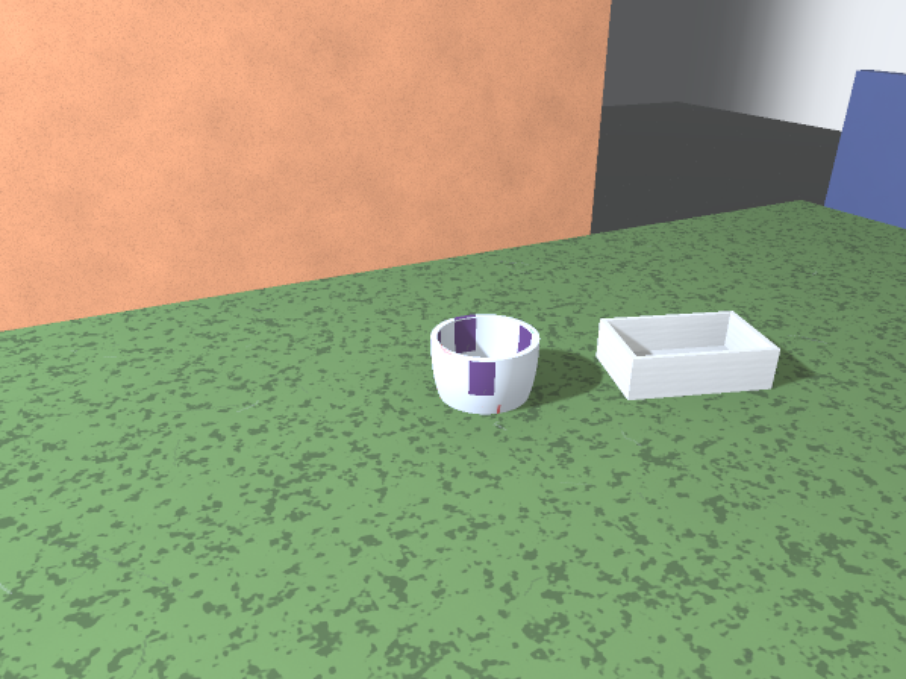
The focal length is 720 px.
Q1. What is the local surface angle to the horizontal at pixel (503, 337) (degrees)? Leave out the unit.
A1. 87

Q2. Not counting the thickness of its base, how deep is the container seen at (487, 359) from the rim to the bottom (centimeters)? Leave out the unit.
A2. 2.7

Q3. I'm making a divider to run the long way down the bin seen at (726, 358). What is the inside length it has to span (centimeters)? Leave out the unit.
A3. 6.9

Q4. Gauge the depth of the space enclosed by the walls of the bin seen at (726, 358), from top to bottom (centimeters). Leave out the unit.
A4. 1.9

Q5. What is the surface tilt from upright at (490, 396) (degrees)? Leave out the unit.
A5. 9

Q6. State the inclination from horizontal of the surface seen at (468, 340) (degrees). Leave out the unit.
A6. 85

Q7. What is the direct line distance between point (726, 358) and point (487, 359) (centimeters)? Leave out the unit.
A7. 11.7

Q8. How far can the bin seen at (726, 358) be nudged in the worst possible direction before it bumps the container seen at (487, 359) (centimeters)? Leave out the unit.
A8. 4.1

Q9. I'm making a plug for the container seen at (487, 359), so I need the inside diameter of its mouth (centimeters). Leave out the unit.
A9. 4.5

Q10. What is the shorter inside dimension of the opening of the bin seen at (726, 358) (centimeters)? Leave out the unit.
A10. 4.1

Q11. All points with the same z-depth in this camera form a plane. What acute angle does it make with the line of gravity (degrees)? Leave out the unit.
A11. 25

